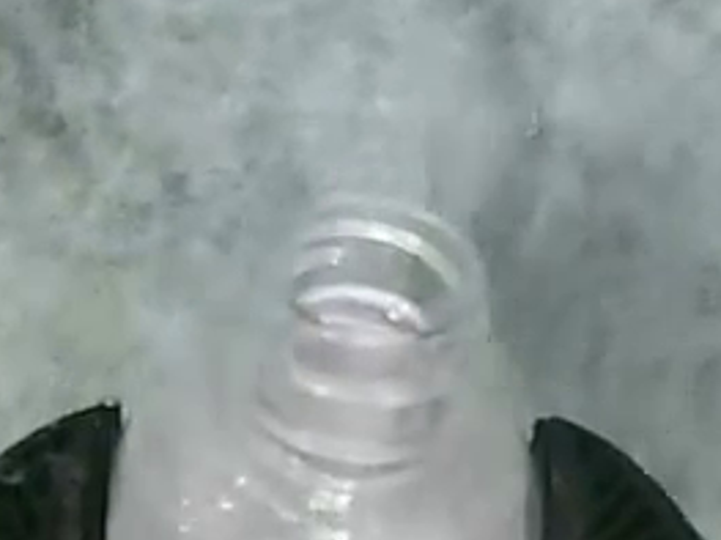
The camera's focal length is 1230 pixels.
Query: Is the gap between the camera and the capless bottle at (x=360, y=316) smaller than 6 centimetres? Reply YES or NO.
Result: NO.
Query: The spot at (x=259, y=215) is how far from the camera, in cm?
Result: Looks like 13.3 centimetres.
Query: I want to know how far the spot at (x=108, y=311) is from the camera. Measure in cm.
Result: Somewhere near 14.5 centimetres.
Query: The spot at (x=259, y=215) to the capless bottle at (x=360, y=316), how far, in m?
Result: It's about 0.016 metres.
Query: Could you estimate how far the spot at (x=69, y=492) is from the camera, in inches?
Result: 4.7 inches or so.
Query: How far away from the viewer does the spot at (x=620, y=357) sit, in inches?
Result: It's roughly 5.5 inches from the lens.
